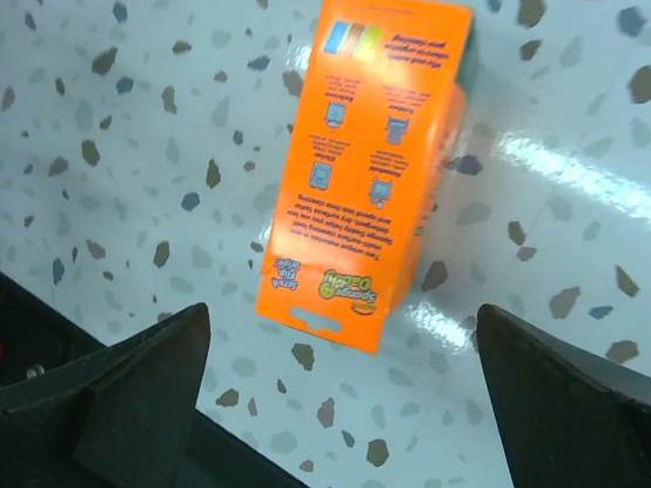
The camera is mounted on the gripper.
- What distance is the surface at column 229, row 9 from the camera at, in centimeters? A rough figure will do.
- Depth: 31 centimeters.
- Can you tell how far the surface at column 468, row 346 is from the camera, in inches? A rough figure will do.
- 10 inches from the camera.
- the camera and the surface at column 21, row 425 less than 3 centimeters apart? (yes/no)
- No
